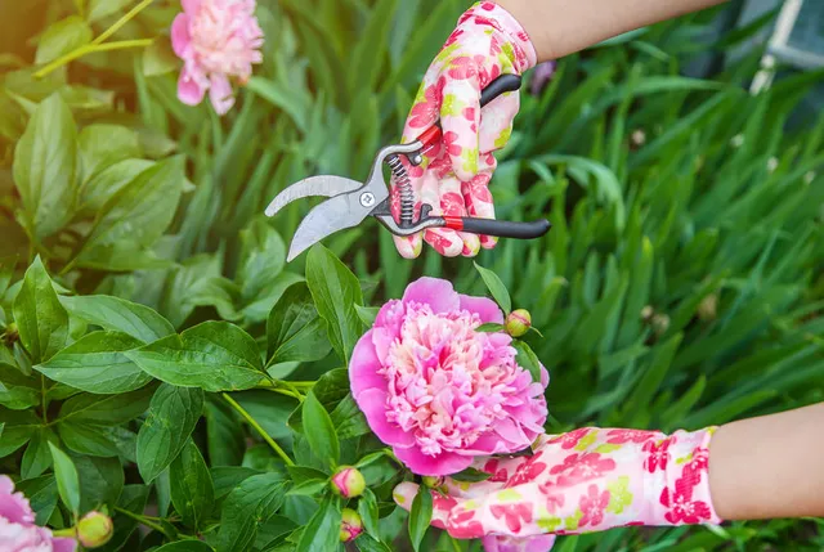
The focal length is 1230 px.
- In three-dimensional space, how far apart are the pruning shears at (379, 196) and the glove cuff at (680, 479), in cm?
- About 29.4 cm
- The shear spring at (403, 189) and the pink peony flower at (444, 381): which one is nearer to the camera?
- The pink peony flower
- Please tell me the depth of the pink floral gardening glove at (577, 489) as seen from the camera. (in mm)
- About 844 mm
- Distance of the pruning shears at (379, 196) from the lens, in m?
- About 0.904 m
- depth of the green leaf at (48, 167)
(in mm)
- About 908 mm
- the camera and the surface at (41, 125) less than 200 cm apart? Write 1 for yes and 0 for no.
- 1
